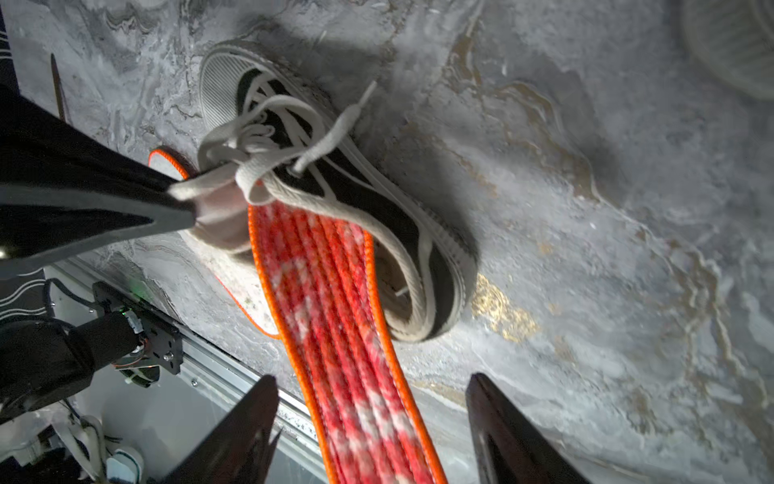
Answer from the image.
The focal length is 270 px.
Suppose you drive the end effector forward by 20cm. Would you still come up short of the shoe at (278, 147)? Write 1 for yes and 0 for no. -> 0
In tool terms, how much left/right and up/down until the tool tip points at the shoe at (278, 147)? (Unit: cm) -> Left 5.1cm, up 6.4cm
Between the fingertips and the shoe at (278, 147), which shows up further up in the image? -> The shoe at (278, 147)
